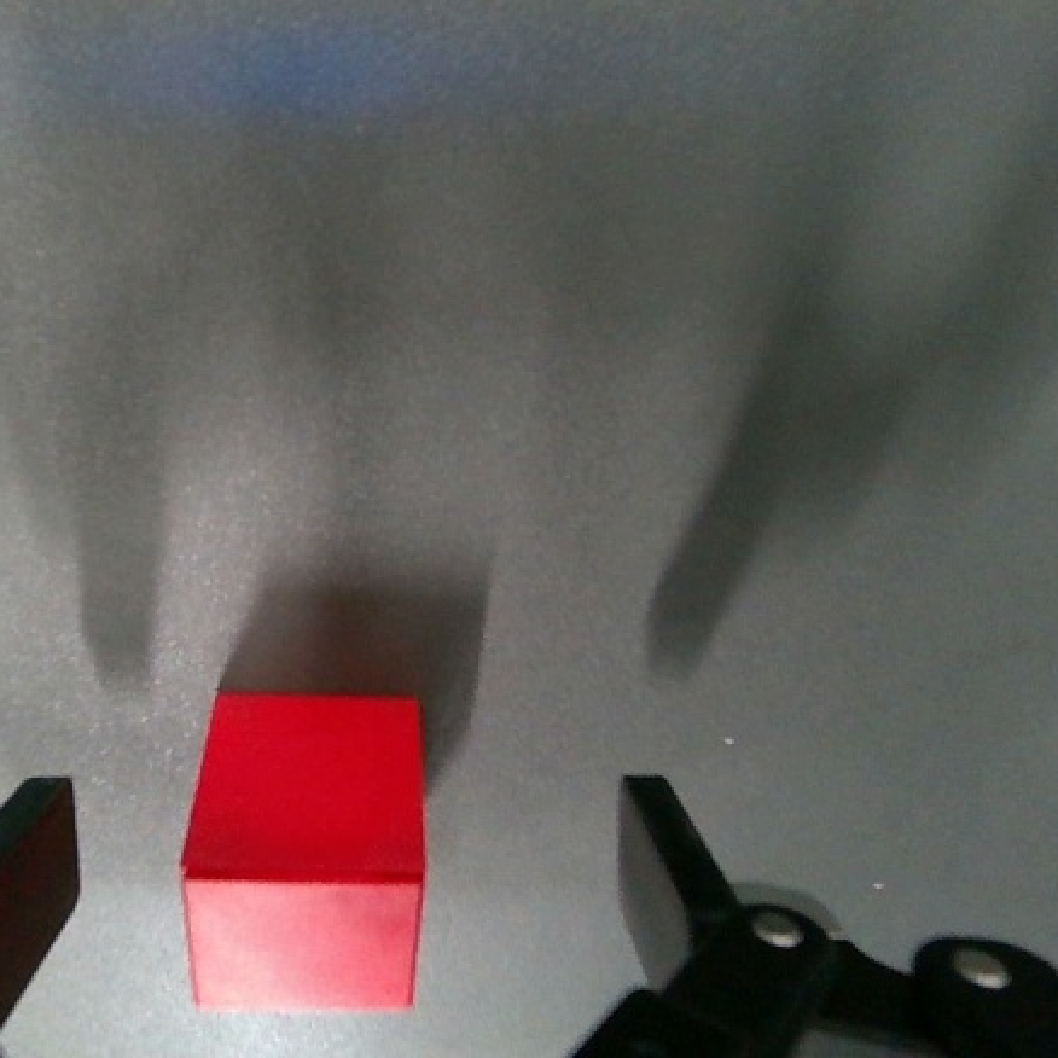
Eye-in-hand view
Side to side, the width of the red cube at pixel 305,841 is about 3.4cm.
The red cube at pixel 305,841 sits 13.3cm from the camera.
